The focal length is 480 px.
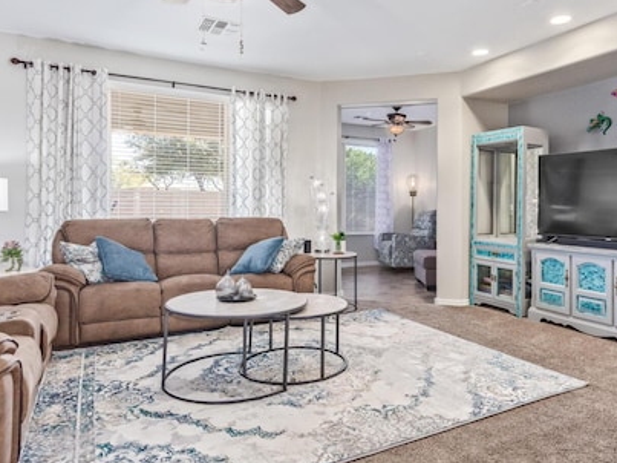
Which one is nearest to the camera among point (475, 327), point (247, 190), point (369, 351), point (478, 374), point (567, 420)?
point (567, 420)

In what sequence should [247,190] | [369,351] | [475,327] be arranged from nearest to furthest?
[369,351]
[475,327]
[247,190]

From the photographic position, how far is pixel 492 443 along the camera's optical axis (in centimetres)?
228

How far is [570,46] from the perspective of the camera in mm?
3915

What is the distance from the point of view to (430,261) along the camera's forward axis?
658 centimetres

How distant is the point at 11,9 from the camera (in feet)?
13.3

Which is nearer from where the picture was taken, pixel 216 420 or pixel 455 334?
pixel 216 420

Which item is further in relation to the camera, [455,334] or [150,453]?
[455,334]

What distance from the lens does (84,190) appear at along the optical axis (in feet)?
16.4

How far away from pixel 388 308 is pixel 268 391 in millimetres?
2590

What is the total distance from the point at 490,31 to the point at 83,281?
4.03 m

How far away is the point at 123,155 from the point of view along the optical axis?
17.3 ft

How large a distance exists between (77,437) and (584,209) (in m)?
4.39

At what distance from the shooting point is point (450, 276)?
556cm

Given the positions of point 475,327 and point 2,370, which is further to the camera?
point 475,327

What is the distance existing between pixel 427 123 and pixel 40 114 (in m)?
5.65

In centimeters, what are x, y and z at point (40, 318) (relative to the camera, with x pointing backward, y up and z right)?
(-327, -53, -164)

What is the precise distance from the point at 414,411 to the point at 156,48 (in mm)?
4171

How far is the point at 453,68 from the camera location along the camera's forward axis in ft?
17.1

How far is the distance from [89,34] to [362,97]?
296 centimetres

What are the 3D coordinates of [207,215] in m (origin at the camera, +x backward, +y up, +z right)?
(-5.65, 0.19, -1.12)

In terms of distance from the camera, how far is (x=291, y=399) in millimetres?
2887

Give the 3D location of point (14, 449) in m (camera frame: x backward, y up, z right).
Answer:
(-2.23, -0.90, -1.21)
